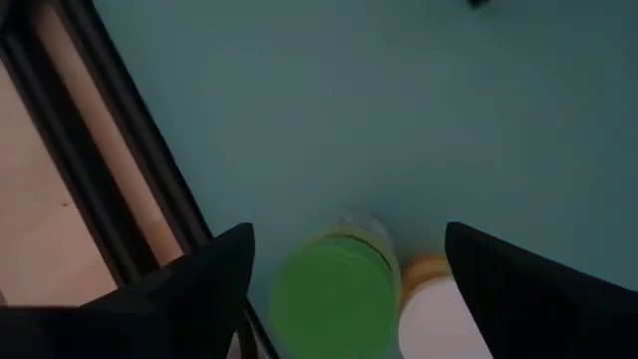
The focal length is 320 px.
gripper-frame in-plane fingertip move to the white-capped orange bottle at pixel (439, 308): Right 0.046 meters and down 0.053 meters
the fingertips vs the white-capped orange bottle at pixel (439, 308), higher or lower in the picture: Higher
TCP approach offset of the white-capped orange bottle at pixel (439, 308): 0.027 meters
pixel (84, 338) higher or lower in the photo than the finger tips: Lower
